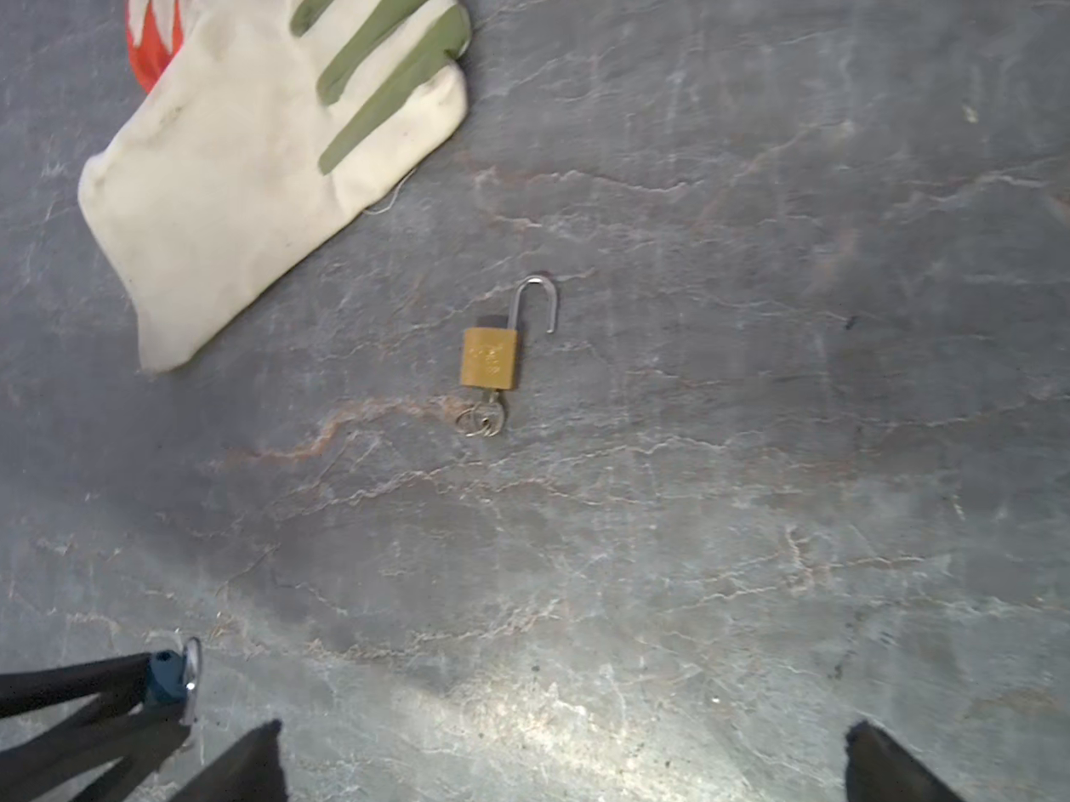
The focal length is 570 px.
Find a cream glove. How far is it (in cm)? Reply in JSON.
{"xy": [307, 96], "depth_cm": 29.9}
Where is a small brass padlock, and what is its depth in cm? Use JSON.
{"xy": [488, 344], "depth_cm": 24.8}
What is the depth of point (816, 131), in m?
0.214
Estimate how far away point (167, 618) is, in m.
0.324
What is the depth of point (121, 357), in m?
0.356
